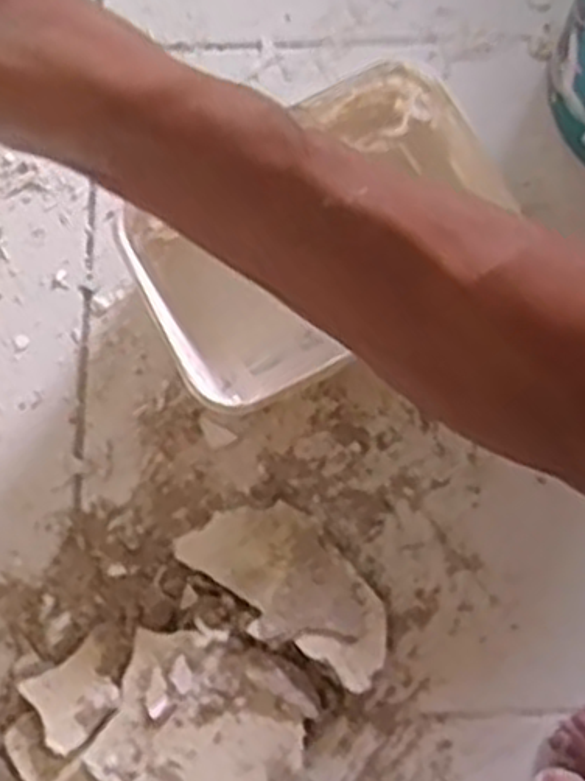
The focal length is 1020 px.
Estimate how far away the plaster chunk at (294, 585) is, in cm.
54.6
